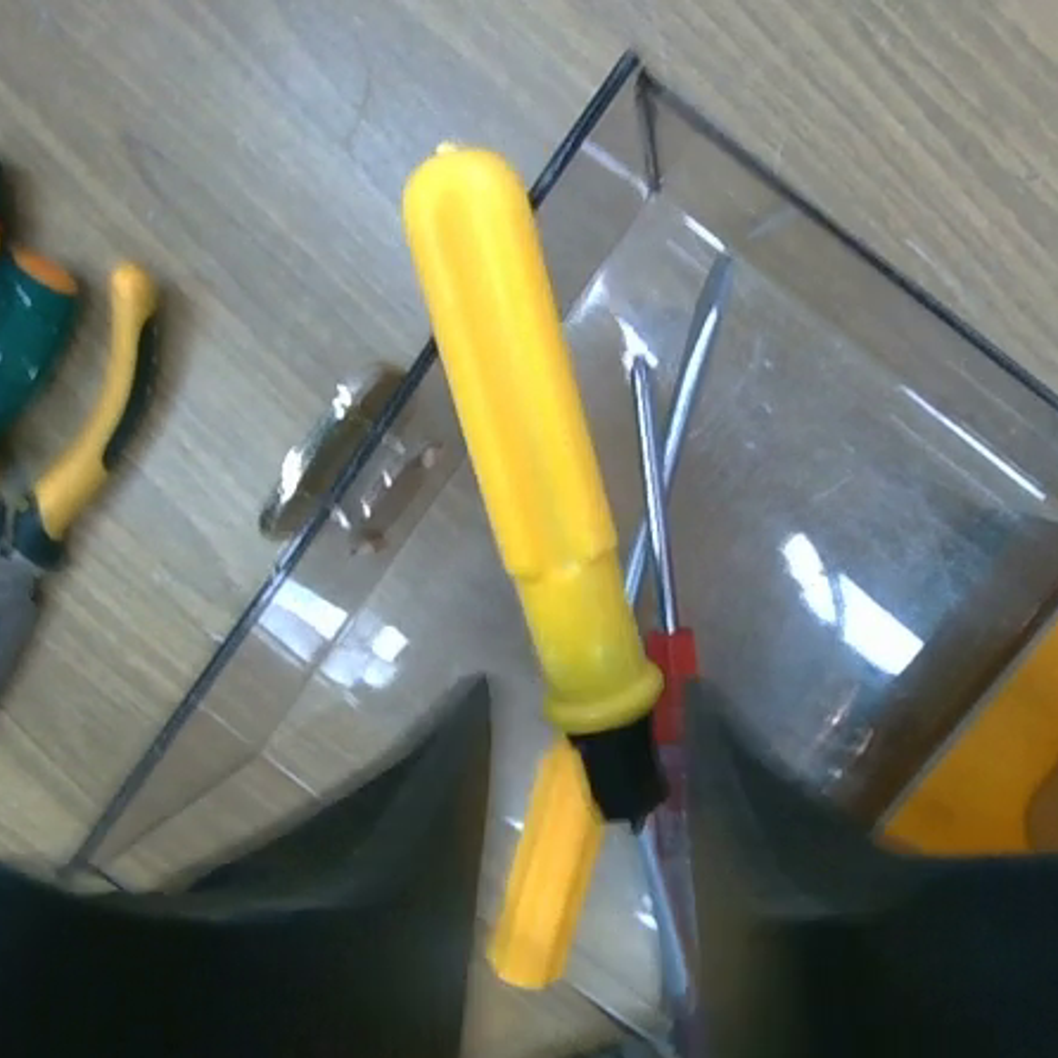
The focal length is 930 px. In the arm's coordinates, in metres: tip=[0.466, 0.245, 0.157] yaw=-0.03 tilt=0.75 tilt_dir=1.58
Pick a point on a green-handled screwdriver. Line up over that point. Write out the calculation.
Green-handled screwdriver: at (20, 326)
Where the gripper would land: (587, 697)
Offset right in the image ≈ -0.164 m
Offset up in the image ≈ 0.075 m
Image right, in the arm's axes = (cos(yaw), sin(yaw)) = (cos(-0.03), sin(-0.03)) = (1.000, -0.030)
Image up, in the arm's axes = (-sin(yaw), cos(yaw)) = (0.030, 1.000)
Move = offset right × image right + offset up × image up = -0.164 × (1.000, -0.030) + 0.075 × (0.030, 1.000) = (-0.162, 0.080) m
Target = tip + move = (0.466, 0.245) + (-0.162, 0.080) = (0.304, 0.325) m
Distance to move = √((-0.162)² + 0.080²) = 0.181 m
Lined up to begin with (within 0.02 m)? 0.181 ≥ 0.02, so no
